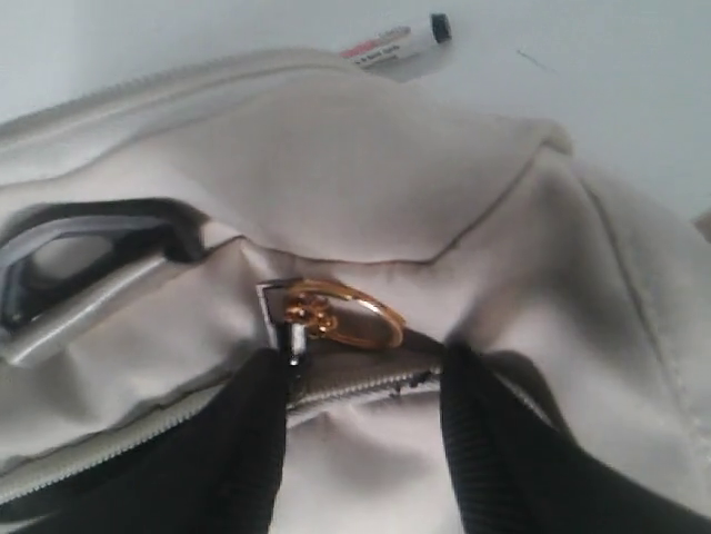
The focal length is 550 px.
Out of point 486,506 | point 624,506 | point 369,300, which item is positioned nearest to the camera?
point 624,506

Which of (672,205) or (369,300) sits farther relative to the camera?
(672,205)

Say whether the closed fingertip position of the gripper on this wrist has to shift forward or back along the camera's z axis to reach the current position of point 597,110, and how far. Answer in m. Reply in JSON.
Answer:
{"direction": "forward", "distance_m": 0.121}

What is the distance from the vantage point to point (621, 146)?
0.24 meters

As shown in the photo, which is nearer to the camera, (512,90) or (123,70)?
(512,90)

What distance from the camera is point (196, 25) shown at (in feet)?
1.13

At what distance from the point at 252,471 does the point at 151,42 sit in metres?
0.34

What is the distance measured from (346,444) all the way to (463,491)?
0.04 meters

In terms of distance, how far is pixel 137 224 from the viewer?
0.11 metres

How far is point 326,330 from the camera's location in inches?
4.71

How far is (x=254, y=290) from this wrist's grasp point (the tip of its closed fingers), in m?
0.03

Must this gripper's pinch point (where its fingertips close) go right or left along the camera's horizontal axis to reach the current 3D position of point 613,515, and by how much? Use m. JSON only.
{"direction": "right", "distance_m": 0.027}

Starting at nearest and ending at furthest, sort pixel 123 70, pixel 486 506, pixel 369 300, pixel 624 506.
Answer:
pixel 624 506 → pixel 486 506 → pixel 369 300 → pixel 123 70

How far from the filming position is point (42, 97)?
0.39m

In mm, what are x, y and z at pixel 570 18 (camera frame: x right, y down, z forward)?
(98, -102, 250)

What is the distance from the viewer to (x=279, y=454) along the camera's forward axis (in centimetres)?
11.1

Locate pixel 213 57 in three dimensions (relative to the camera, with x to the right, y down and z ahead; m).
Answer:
(-0.085, -0.112, 0.334)

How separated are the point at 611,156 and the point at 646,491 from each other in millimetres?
197

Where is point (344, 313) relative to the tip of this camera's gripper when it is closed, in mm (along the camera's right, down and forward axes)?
(-4, -16, 0)

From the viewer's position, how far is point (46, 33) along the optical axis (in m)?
0.41

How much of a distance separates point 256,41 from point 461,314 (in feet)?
0.84

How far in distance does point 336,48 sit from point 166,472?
0.26 meters

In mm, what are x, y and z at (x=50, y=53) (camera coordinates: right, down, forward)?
(-219, -136, 399)

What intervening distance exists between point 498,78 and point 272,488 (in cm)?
21.5

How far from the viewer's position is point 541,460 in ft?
0.24

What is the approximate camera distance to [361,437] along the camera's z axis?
12.9 cm

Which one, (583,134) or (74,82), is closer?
(583,134)
